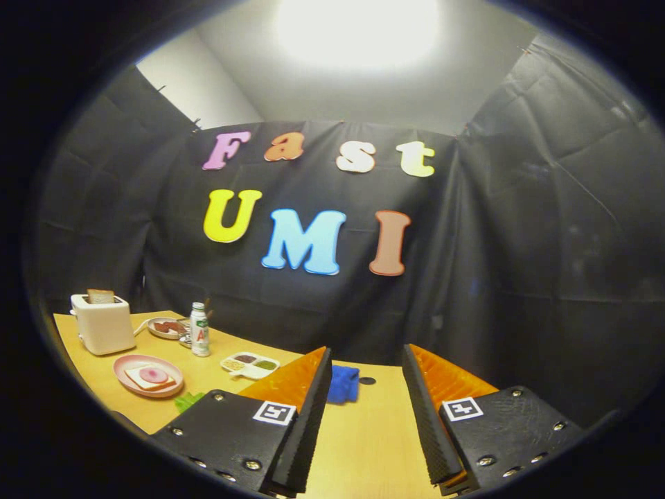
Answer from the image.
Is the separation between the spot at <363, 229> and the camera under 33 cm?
No
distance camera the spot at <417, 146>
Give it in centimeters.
Roughly 58.7 cm from the viewpoint.
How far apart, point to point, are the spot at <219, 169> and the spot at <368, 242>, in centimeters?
Best guess: 60.0 cm.
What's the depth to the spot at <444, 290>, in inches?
The spot at <444, 290> sits about 20.9 in away.
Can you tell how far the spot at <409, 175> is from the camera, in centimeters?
Depth: 58.1 cm.
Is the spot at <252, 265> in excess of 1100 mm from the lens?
No
